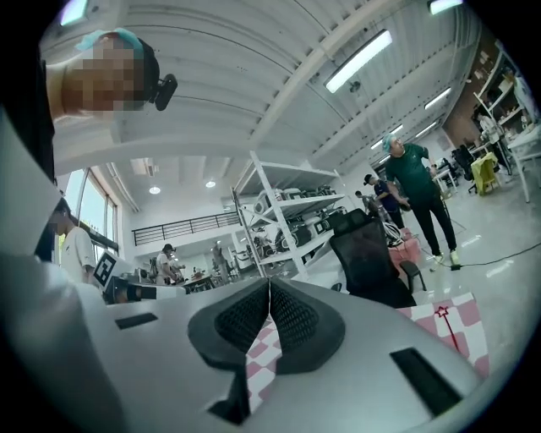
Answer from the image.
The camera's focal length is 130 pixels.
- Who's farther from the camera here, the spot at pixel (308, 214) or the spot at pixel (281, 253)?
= spot at pixel (308, 214)
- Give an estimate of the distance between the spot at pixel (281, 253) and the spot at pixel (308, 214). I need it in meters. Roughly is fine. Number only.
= 1.2
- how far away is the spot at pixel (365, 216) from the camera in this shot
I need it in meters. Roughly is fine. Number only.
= 1.0
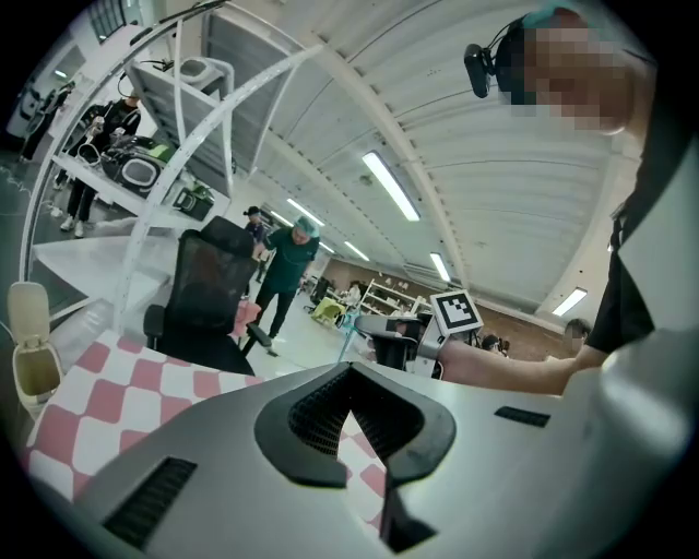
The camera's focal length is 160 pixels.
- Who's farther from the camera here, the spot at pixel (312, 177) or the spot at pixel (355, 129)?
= spot at pixel (312, 177)
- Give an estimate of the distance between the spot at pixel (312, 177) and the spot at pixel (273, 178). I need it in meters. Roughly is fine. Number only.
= 2.0
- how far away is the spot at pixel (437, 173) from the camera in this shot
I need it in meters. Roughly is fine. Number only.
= 1.7
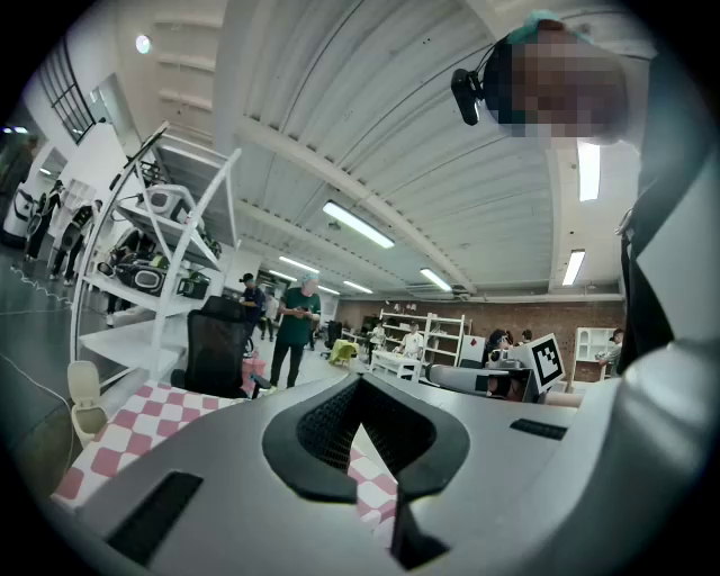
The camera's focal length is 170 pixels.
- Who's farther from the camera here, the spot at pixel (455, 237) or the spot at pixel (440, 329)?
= spot at pixel (440, 329)
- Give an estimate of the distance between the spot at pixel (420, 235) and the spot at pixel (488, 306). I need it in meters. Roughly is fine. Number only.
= 2.9
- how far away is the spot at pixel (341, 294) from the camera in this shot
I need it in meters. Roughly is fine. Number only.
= 5.7
